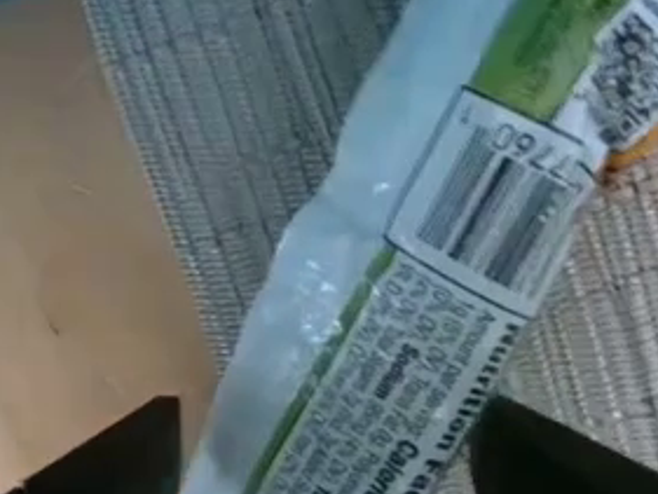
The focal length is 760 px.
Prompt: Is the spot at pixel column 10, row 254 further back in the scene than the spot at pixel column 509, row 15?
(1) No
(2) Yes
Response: 2

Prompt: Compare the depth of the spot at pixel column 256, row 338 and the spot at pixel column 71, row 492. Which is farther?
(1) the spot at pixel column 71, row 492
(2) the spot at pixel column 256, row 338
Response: 2

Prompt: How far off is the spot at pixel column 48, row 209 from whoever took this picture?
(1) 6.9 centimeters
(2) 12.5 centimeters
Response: 2

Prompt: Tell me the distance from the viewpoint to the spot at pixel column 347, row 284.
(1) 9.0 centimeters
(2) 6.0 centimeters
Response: 1

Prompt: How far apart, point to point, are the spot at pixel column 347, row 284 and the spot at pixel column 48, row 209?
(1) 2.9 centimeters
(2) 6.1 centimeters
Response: 2

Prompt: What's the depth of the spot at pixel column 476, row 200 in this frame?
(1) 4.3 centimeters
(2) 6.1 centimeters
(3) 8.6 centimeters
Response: 3

